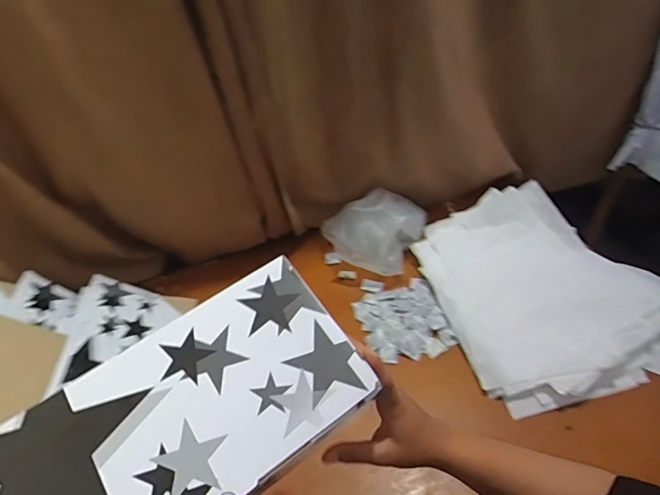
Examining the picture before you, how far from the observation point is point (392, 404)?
39.0 cm

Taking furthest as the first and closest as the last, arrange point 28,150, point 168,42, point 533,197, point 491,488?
point 533,197 → point 28,150 → point 168,42 → point 491,488

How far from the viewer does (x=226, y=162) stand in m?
0.819

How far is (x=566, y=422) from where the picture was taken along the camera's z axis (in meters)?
0.663

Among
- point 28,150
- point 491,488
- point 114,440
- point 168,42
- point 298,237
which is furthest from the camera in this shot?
point 298,237

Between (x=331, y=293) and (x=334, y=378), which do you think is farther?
(x=331, y=293)

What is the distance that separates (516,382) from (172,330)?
553 mm

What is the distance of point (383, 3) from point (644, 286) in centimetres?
64.6

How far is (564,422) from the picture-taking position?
2.178 feet

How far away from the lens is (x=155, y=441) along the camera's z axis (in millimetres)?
333

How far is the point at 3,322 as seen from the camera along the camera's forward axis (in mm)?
715

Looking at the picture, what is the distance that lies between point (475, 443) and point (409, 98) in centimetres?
61.6

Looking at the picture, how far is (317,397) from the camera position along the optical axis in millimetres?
346

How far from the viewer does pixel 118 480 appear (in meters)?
0.320

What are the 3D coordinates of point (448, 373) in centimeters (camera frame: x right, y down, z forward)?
(19.6, 20.9, 73.7)

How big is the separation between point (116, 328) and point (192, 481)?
1.907ft

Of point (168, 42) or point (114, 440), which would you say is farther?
point (168, 42)

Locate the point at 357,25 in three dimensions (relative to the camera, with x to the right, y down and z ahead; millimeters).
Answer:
(46, -369, 741)

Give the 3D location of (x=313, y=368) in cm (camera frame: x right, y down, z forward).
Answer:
(-1.3, 9.7, 35.6)

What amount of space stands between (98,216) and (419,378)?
66.3cm

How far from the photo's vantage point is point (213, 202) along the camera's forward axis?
2.955 ft

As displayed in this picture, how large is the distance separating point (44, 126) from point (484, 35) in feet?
2.947
